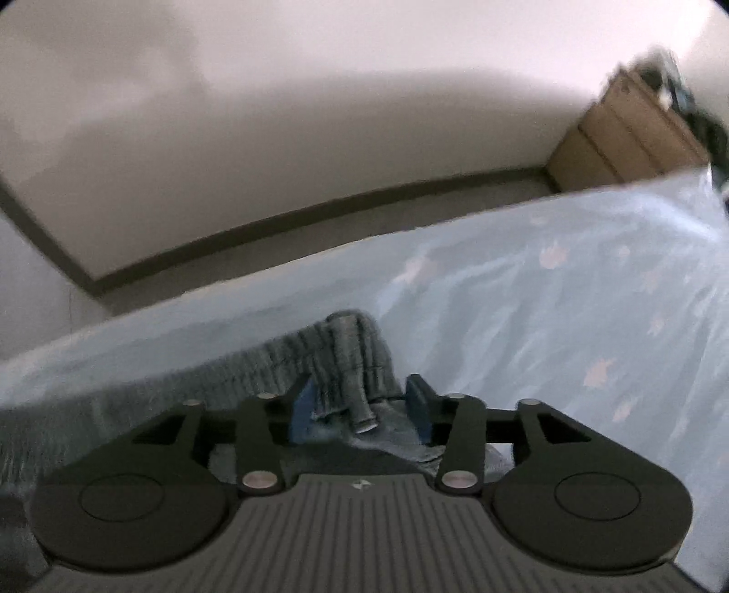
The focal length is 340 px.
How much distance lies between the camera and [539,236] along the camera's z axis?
0.341 metres

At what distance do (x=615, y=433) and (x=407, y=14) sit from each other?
0.751 metres

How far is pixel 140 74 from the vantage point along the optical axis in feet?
1.343

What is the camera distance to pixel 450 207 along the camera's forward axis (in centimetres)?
101.1

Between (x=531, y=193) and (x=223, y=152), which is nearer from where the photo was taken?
(x=223, y=152)

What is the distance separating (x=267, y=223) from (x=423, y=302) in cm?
73.2

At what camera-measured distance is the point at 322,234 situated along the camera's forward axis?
0.924 metres

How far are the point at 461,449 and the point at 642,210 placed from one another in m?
0.587

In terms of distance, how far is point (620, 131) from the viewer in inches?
32.03

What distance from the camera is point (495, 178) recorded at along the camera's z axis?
1098mm

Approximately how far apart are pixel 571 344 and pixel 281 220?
0.810 m

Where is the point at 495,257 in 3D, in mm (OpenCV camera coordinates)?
(129, -42, 318)

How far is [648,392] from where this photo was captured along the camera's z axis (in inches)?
10.90

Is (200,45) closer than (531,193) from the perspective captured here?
Yes

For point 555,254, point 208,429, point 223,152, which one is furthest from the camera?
point 223,152

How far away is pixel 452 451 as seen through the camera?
6.7 cm

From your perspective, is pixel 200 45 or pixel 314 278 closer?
pixel 314 278

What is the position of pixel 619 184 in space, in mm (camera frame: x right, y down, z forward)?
(916, -415, 916)

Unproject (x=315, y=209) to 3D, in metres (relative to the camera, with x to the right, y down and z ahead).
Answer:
(-0.147, -0.259, 0.939)

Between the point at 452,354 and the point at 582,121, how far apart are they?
3.949ft

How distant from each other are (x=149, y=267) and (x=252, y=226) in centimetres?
33.9

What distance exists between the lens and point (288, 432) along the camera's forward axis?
8.9cm

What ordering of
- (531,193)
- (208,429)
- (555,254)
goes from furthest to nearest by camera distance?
(531,193), (555,254), (208,429)
